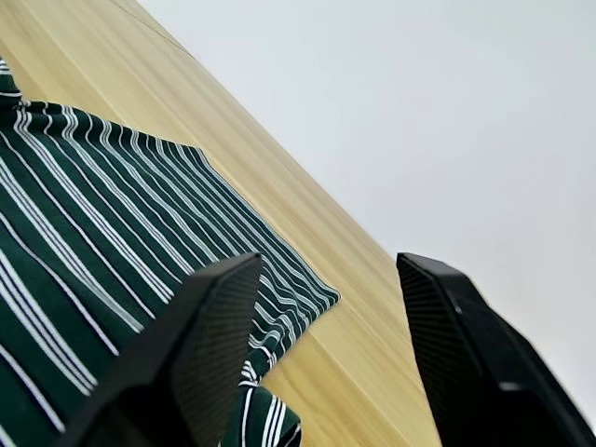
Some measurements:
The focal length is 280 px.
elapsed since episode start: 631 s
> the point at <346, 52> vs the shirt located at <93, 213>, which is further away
point at <346, 52>
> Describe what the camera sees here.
Two black gripper fingers are over a light wooden surface with a dark green, white-striped cloth on it, next to a plain pale area.
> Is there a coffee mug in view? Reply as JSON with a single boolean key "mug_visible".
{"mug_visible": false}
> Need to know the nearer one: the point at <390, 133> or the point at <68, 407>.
point at <68, 407>
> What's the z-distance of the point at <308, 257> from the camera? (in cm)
40.0
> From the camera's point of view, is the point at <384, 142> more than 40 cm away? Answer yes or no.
yes
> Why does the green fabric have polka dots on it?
It has white stripes, not polka dots.
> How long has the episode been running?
It has been running for 631 s.
